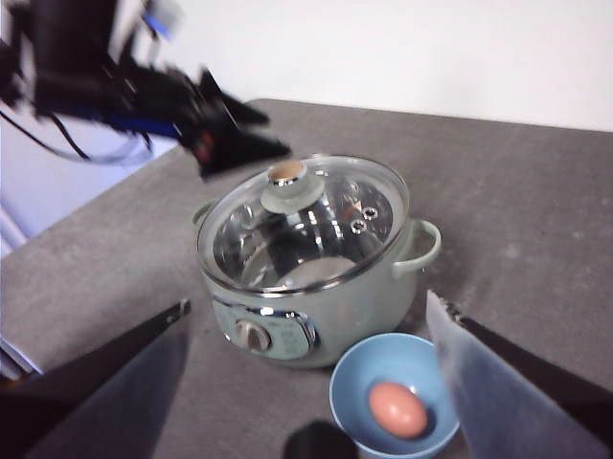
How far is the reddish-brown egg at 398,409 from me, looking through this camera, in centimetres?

About 39.0 cm

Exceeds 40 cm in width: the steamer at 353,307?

Nope

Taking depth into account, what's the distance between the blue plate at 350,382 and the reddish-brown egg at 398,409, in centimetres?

About 5.3 cm

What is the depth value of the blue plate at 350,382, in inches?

About 16.5 in

